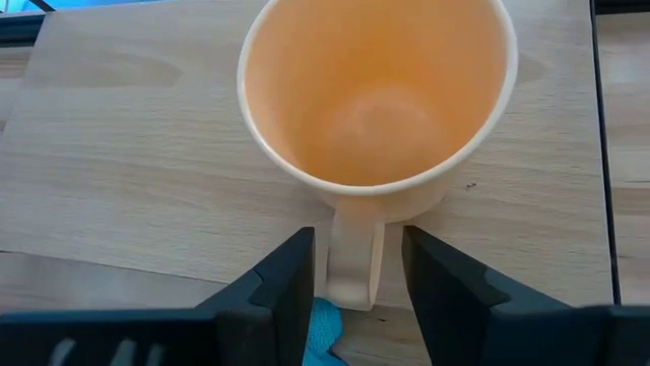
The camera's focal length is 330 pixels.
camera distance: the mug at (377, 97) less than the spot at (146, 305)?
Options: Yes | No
Yes
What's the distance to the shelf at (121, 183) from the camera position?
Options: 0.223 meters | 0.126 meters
0.223 meters
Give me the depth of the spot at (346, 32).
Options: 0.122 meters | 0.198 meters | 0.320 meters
0.122 meters
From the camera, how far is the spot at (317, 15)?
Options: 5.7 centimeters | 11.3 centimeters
11.3 centimeters
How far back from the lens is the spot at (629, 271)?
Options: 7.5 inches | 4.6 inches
7.5 inches
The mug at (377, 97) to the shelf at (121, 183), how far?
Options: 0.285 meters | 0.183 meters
0.183 meters
